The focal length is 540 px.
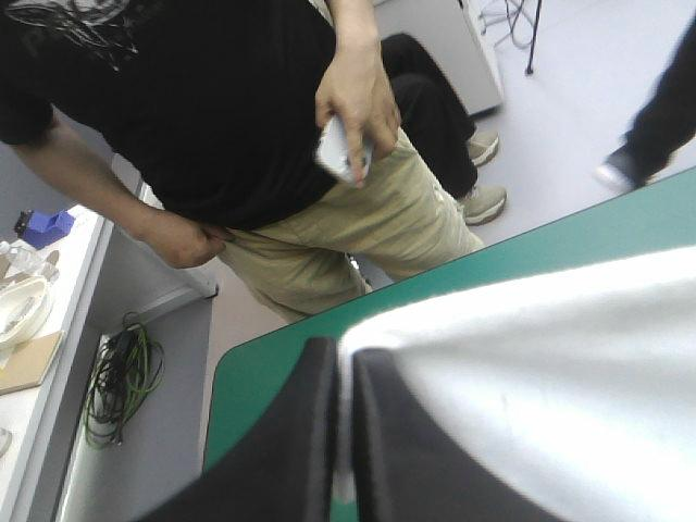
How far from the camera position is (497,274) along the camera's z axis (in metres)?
0.573

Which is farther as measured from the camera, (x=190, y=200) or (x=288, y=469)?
(x=190, y=200)

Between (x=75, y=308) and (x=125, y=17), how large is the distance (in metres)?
0.738

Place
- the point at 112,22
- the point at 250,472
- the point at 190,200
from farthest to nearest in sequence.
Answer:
the point at 190,200 > the point at 112,22 > the point at 250,472

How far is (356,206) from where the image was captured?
0.704m

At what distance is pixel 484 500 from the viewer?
6.2cm

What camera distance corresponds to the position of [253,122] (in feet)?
1.806

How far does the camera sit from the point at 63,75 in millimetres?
468

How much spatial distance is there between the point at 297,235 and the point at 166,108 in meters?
0.260

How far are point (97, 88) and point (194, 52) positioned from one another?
9.0cm

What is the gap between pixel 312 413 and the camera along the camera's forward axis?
84mm

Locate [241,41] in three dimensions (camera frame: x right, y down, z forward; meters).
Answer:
(-0.095, -0.181, 0.507)

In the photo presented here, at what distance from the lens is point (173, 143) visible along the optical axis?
54.0 centimetres

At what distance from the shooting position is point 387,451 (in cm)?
7.4

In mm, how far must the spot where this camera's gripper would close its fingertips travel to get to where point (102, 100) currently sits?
456

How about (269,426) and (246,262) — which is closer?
(269,426)

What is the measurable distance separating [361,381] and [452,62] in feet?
5.282

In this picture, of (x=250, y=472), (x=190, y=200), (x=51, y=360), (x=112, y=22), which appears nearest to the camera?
(x=250, y=472)

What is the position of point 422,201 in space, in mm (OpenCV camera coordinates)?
(110, -45, 746)

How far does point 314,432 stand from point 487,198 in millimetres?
1405

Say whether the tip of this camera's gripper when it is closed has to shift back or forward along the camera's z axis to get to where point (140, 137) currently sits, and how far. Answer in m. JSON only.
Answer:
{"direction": "forward", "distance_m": 0.412}

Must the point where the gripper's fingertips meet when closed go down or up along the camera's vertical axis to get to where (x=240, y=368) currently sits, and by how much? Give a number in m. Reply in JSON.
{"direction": "down", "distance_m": 0.138}

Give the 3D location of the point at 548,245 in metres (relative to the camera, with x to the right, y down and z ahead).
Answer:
(0.214, 0.012, 0.564)

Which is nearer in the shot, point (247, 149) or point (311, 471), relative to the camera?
point (311, 471)

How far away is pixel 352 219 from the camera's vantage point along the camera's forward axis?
715 millimetres

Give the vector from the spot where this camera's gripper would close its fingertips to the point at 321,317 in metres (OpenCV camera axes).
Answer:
(-0.029, 0.071, 0.545)
